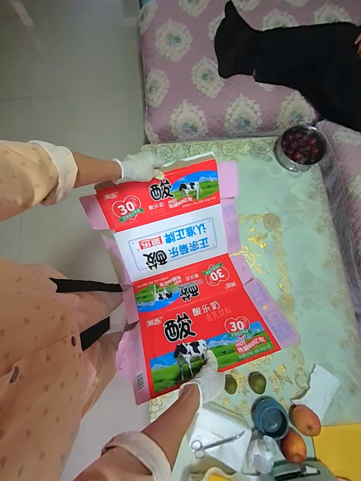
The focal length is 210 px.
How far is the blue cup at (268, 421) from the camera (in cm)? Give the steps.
Endpoints: (270, 396), (270, 437)
True size ≈ 11.9 cm
Size in pixels = 437 − 396 = 41 px
Distance from the camera = focal length × true size / size in pixels = 210 × 11.9 / 41 = 61.0 cm
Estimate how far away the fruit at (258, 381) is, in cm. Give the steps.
Endpoints: (257, 371), (257, 394)
True size ≈ 7.0 cm
Size in pixels = 394 − 371 = 23 px
Distance from the camera = focal length × true size / size in pixels = 210 × 7.0 / 23 = 63.9 cm
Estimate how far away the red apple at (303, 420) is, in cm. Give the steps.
Endpoints: (290, 405), (319, 434)
True size ≈ 11.7 cm
Size in pixels = √((319 − 290)² + (434 − 405)²) = 41 px
Distance from the camera = focal length × true size / size in pixels = 210 × 11.7 / 41 = 59.9 cm
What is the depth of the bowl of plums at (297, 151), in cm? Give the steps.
Endpoints: (273, 148), (326, 148)
True size ≈ 20.5 cm
Size in pixels = 326 − 273 = 53 px
Distance from the camera = focal length × true size / size in pixels = 210 × 20.5 / 53 = 81.2 cm
